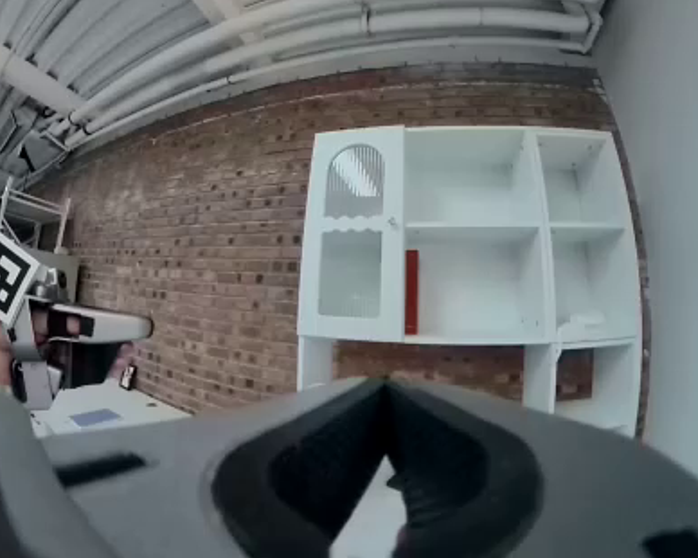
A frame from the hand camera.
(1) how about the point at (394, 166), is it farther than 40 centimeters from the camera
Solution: yep
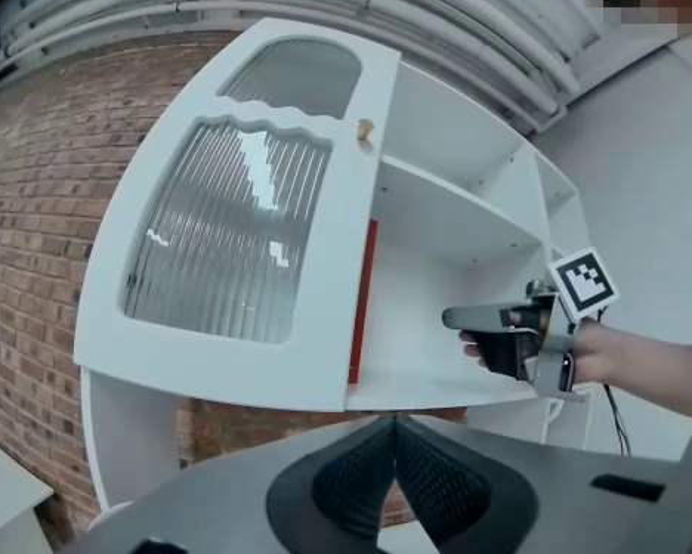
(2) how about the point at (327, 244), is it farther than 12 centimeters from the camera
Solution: yep
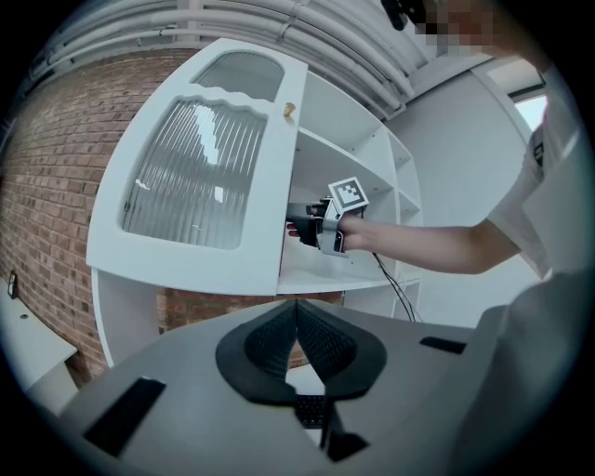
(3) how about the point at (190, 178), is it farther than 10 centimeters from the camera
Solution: yep
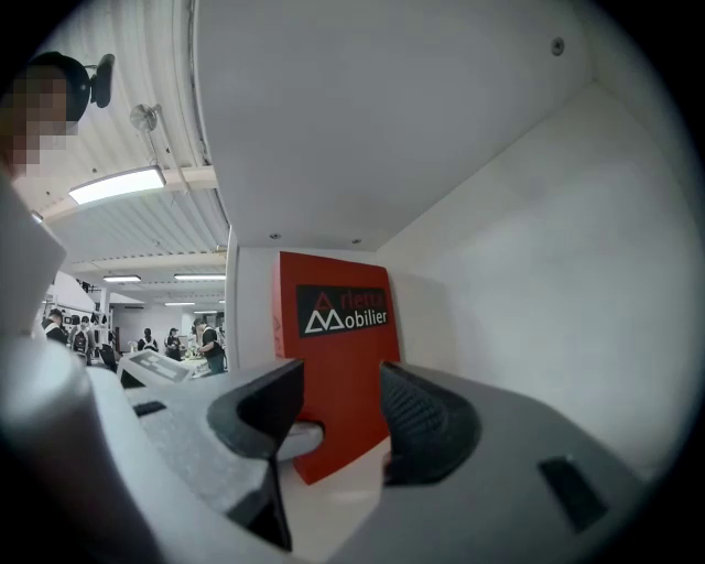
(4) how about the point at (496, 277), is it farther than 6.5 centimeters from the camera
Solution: yep
